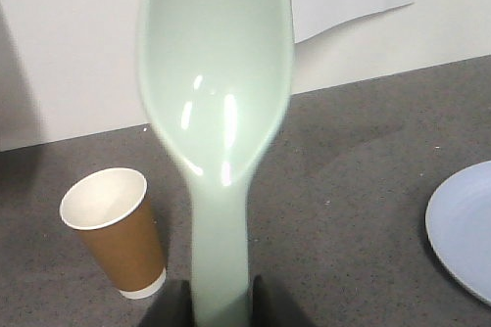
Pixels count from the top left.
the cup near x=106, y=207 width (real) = 7.4 centimetres
